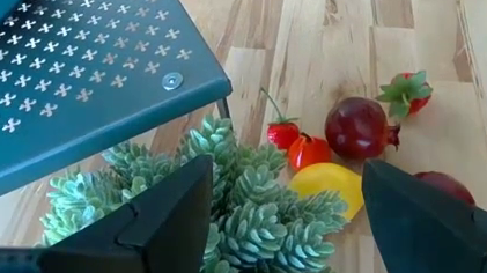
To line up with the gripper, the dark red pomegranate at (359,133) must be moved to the left in this image.
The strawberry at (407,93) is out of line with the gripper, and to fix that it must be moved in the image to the left.
